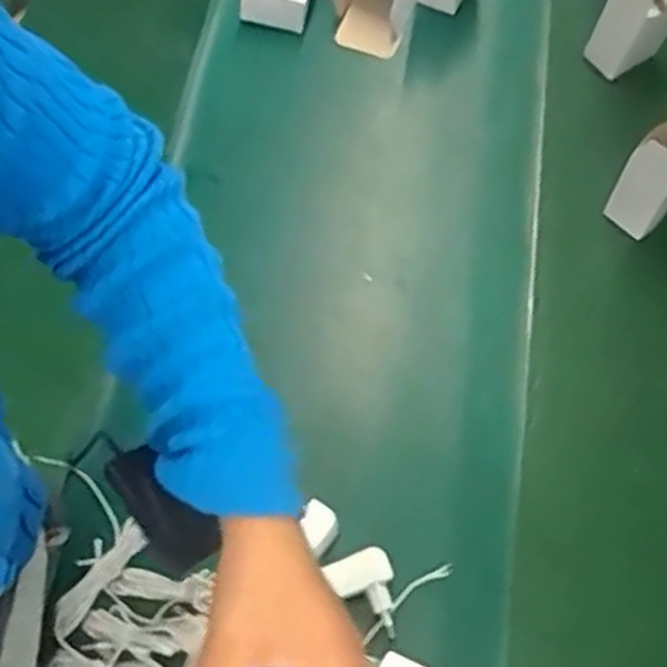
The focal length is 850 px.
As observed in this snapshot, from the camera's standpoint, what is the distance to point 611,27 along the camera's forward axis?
82.3 cm

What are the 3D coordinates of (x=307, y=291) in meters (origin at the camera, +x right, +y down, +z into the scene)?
(-0.022, -0.037, 0.752)

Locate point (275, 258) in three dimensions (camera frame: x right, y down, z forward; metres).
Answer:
(-0.051, -0.066, 0.760)

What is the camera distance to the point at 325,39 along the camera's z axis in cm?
87.9

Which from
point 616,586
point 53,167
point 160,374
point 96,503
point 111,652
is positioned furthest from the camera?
point 616,586

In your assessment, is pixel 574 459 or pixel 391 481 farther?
pixel 574 459

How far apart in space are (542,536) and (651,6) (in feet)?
1.676

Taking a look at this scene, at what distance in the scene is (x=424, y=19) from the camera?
2.901 feet

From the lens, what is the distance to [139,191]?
425mm

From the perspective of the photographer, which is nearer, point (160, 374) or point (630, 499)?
point (160, 374)

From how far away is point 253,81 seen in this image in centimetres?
85.8

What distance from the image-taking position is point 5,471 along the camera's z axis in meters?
0.404

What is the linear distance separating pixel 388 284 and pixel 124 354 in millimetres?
353

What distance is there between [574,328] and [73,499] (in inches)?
19.19

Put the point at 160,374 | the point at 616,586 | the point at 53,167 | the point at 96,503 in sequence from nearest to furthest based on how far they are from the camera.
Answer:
the point at 53,167 → the point at 160,374 → the point at 96,503 → the point at 616,586

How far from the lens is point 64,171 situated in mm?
384

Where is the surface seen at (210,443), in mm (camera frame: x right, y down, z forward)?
(-58, 52, 406)

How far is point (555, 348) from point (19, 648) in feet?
1.770

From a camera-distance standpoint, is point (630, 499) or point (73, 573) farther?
point (630, 499)

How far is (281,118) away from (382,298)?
0.723 ft

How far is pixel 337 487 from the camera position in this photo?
0.696m

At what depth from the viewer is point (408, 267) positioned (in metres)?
0.756
